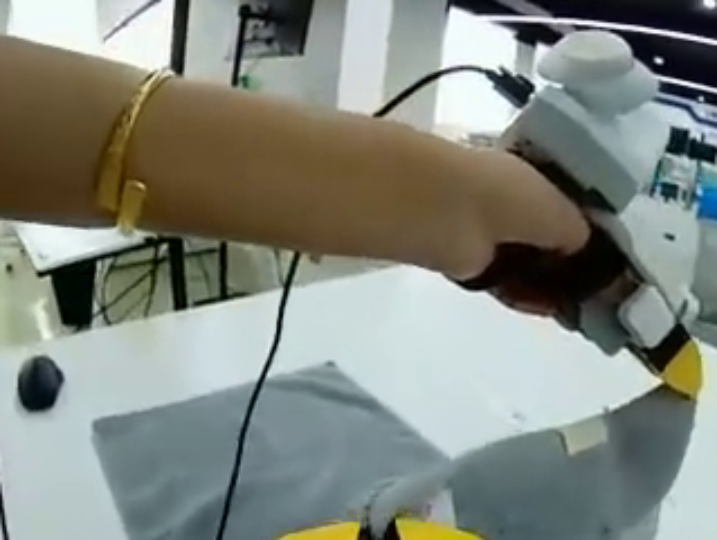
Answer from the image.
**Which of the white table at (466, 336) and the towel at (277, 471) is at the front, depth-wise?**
towel

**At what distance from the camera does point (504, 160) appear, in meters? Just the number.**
0.185

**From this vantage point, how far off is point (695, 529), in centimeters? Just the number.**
37.5

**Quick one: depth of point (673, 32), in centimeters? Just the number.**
418.9

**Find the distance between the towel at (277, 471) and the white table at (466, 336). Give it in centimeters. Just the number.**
43.2

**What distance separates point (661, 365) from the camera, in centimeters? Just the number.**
22.4

